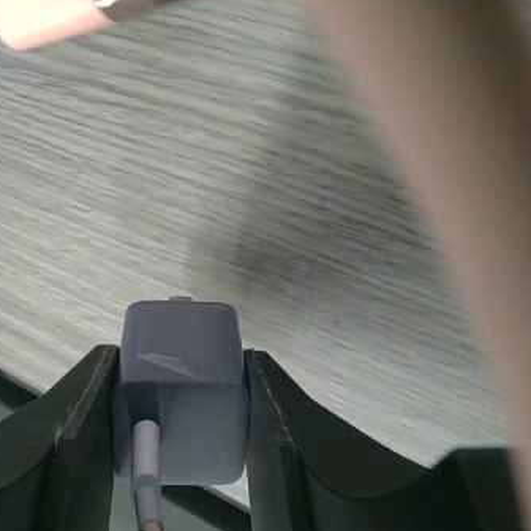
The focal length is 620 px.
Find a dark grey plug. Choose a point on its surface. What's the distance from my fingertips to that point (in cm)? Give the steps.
Where the fingertips would meet: pixel (181, 361), depth ≈ 14.9 cm
Dark grey plug: pixel (182, 381), depth ≈ 12.5 cm
Forward = object depth − fingertip depth = 12.5 − 14.9 = -2.4 cm
Right of the fingertips ≈ 0.1 cm
Down from the fingertips ≈ 0.1 cm
Total distance = √(forward² + right² + down²) = √((-2.4)² + 0.1² + 0.1²) = 2.4 cm
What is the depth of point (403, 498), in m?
0.043
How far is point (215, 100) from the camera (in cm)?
14.7
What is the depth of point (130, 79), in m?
0.156
